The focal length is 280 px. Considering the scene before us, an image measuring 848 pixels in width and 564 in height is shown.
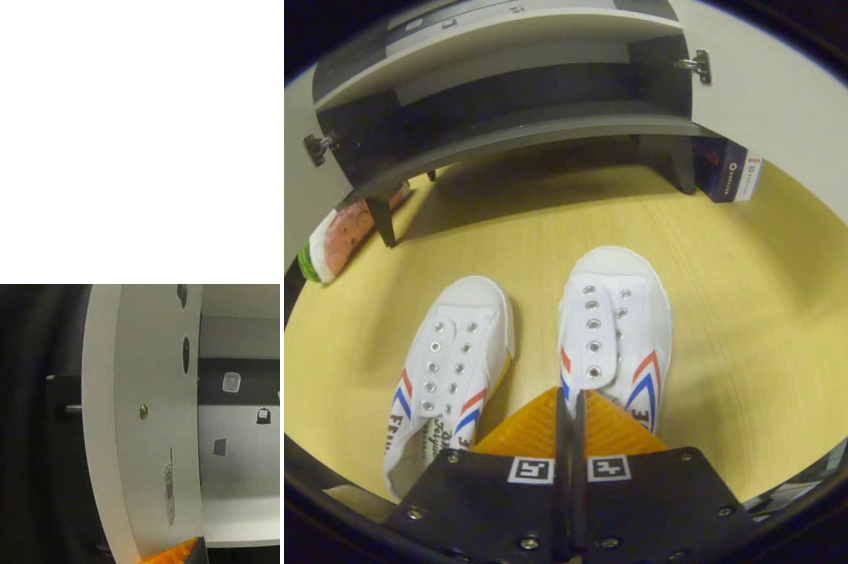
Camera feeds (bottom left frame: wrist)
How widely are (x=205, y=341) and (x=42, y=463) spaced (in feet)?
1.885

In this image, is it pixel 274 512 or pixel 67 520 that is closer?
pixel 274 512

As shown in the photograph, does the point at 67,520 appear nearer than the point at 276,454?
No

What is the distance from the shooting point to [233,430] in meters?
0.556

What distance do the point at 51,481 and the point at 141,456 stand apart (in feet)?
2.334

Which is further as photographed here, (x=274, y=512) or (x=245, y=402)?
(x=245, y=402)

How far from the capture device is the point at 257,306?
41.6 centimetres

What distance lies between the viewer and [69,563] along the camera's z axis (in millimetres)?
801

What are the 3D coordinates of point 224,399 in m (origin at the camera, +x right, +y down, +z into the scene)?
(0.177, -0.058, 0.553)

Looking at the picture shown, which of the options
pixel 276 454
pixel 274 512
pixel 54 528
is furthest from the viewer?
pixel 54 528

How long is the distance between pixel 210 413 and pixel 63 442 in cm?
44.2

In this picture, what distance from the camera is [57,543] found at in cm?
78.1

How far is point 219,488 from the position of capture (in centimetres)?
52.9

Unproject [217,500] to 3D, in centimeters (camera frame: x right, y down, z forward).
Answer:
(13.6, 16.1, 47.5)

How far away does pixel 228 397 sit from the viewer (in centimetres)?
54.9

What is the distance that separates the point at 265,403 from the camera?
20.58 inches

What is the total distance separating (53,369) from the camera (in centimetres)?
75.0

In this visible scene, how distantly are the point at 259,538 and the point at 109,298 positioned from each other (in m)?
0.370

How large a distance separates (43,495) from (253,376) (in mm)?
681

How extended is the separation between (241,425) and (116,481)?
491 millimetres

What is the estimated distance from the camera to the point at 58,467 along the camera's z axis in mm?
777

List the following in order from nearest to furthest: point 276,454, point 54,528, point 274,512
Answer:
point 274,512
point 276,454
point 54,528

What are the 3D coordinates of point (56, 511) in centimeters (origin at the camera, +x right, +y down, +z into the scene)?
(-28.3, 28.2, 77.7)
